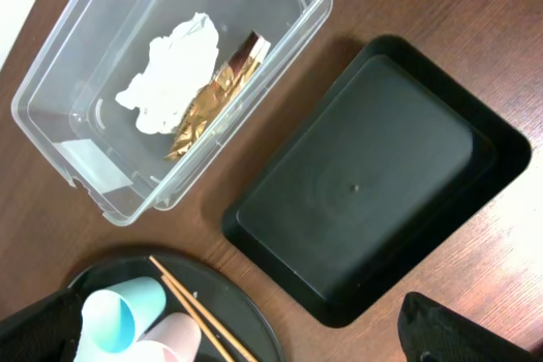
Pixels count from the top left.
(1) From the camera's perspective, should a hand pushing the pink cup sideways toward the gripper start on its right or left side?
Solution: left
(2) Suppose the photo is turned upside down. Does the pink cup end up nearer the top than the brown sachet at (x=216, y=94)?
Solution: yes
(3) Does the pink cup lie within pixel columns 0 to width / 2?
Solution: yes
